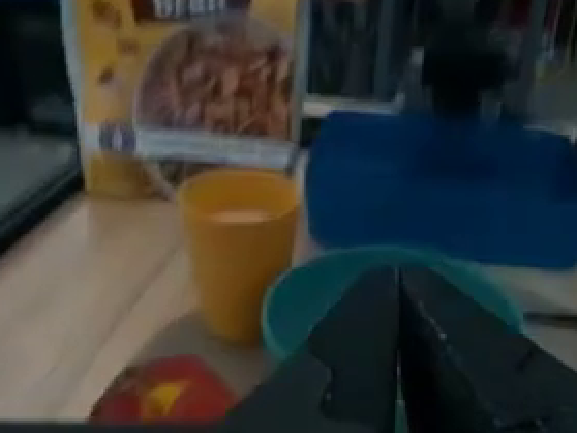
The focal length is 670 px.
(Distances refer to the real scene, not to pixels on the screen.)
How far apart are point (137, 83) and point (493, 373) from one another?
0.590 meters

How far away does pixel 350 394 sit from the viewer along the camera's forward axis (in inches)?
2.55

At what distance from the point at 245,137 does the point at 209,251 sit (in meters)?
0.224

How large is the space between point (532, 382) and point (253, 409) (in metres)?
0.028

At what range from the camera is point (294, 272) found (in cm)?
42.2

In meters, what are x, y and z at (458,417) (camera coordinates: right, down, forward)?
(0.019, 0.022, 0.074)

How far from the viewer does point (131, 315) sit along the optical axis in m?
0.502

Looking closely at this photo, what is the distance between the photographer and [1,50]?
9.991ft

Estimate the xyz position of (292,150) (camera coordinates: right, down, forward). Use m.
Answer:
(0.005, -0.063, 0.633)

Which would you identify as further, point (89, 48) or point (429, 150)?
point (429, 150)

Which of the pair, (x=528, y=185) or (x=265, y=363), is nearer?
(x=265, y=363)

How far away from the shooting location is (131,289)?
0.532m

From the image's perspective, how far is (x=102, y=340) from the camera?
1.564 ft

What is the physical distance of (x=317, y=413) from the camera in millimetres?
62

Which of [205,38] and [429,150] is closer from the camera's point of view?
[205,38]

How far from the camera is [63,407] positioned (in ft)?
1.378

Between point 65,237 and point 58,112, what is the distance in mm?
2709

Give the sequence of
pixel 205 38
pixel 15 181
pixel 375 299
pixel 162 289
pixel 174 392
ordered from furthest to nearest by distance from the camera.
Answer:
1. pixel 15 181
2. pixel 205 38
3. pixel 162 289
4. pixel 174 392
5. pixel 375 299

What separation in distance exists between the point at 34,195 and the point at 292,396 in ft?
2.030

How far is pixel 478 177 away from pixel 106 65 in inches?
15.45

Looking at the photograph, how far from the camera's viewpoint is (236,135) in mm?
632

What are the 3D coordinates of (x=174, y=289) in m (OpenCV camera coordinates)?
(-0.087, 0.056, 0.532)

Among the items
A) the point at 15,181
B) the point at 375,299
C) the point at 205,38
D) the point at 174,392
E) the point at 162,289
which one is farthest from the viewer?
the point at 15,181
